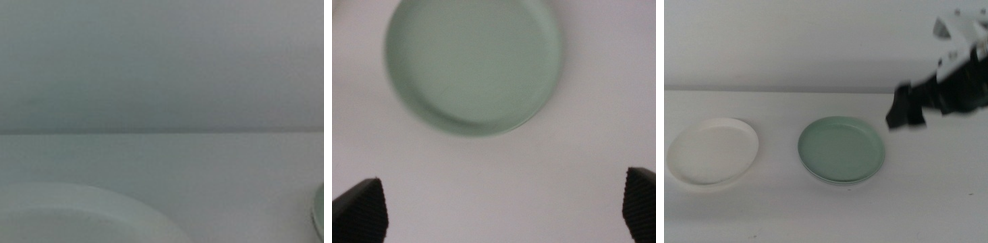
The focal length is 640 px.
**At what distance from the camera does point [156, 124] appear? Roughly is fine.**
0.68 metres.

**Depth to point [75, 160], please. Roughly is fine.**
0.55 metres.

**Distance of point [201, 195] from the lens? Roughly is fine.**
0.52 metres.

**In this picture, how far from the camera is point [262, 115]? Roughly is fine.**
0.70 metres.

